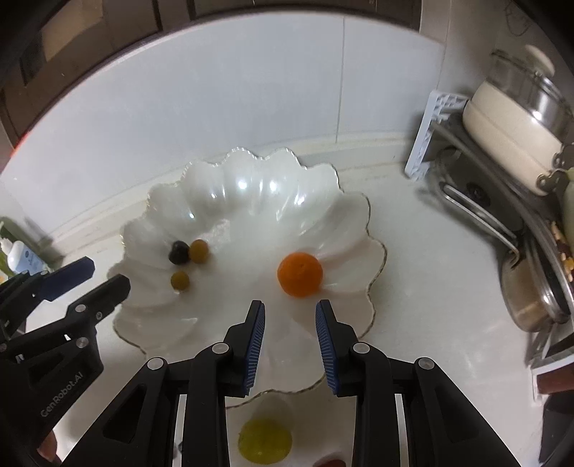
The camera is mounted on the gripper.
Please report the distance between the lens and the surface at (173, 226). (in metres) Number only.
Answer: 0.263
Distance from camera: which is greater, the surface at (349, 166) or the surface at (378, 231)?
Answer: surface at (349, 166)
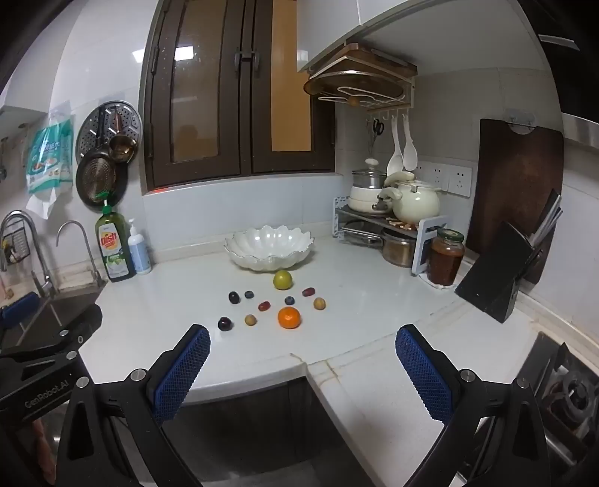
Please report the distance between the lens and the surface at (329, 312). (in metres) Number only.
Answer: 0.494
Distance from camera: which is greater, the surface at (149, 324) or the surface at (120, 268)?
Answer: surface at (120, 268)
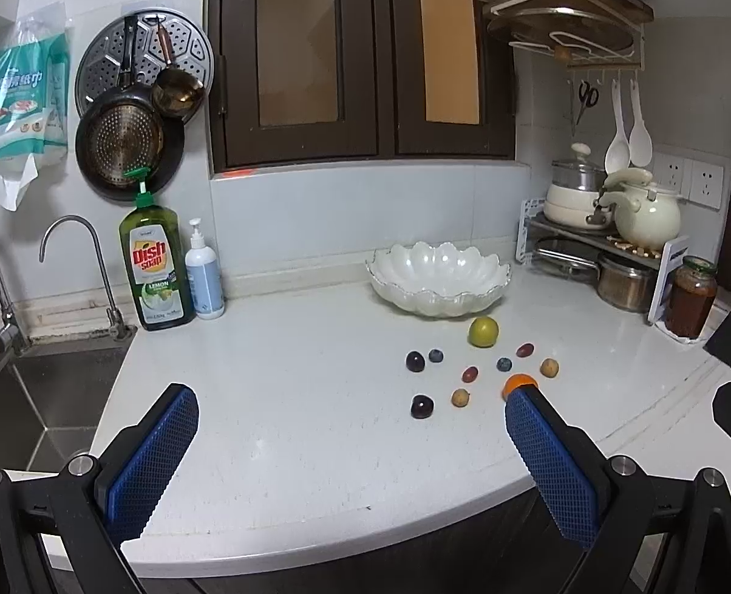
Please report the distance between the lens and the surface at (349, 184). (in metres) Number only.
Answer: 0.756
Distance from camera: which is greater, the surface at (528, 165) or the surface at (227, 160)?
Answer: surface at (528, 165)
